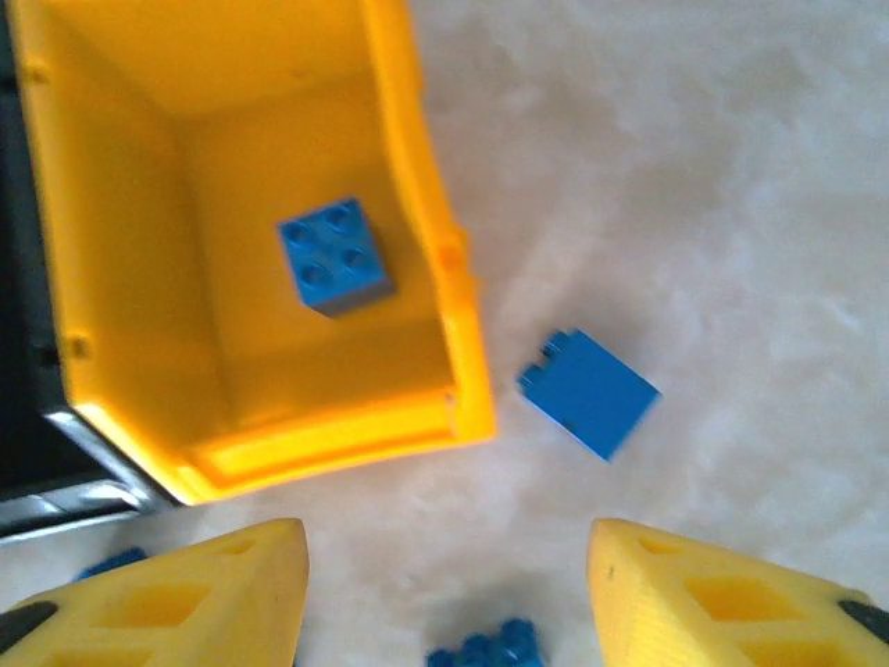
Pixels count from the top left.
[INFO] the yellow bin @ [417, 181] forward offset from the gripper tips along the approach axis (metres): 0.096
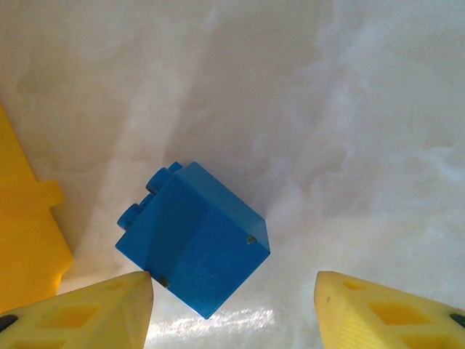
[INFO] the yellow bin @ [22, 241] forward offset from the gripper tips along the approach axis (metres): 0.010
